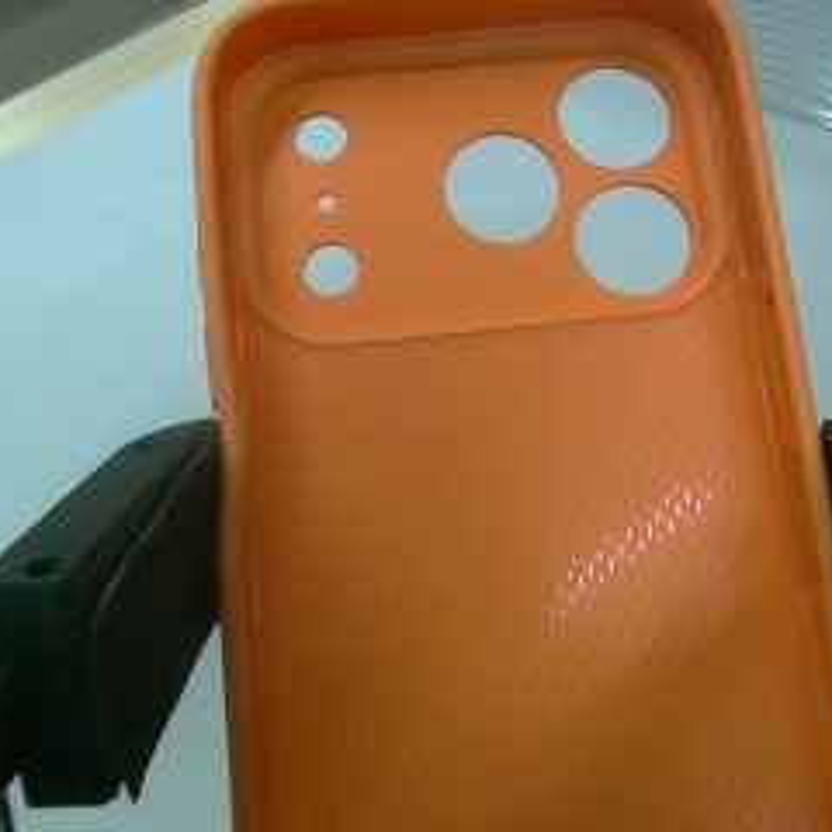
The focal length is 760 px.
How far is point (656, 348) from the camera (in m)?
0.093
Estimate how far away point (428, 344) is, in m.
0.094
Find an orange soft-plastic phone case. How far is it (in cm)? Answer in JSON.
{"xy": [539, 639], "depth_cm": 8.8}
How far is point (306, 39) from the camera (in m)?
0.096
